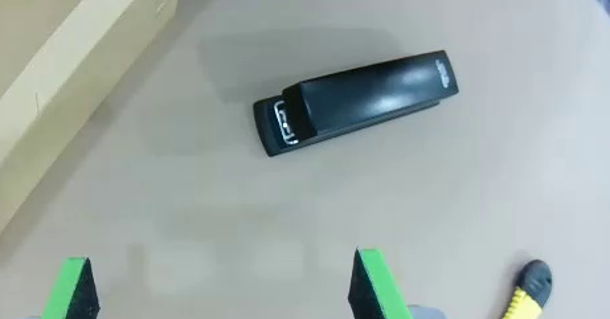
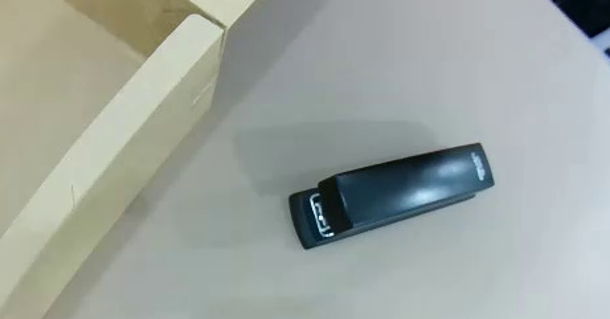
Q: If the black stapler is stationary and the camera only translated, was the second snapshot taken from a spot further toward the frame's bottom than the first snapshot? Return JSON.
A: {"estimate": "no"}
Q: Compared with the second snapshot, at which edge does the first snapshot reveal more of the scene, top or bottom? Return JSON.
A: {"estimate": "bottom"}
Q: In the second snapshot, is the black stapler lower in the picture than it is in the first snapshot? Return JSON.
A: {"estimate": "yes"}
